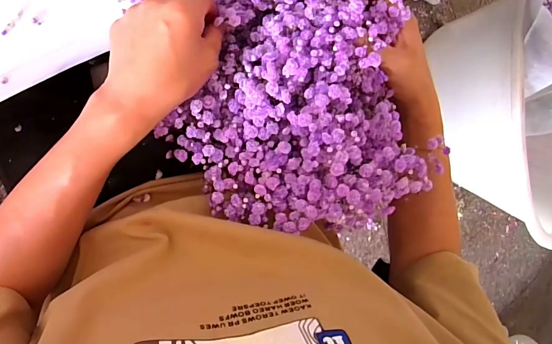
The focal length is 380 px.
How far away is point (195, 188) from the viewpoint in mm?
366

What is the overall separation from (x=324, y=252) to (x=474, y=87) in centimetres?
107.2

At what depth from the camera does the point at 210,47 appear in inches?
11.58

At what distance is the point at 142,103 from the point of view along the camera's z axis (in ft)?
0.857

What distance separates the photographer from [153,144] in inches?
14.48

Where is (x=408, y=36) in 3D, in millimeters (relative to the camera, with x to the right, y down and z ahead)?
(132, -124, 333)

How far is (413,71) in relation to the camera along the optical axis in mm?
326

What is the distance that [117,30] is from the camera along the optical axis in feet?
0.888

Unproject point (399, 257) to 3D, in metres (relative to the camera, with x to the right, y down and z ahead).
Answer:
(0.147, 0.096, 0.419)

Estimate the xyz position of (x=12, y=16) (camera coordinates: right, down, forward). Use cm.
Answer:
(-27.5, -17.5, 31.6)

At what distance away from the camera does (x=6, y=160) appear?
0.405 meters

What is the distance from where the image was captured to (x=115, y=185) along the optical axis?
355 mm

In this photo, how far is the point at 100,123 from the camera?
258mm
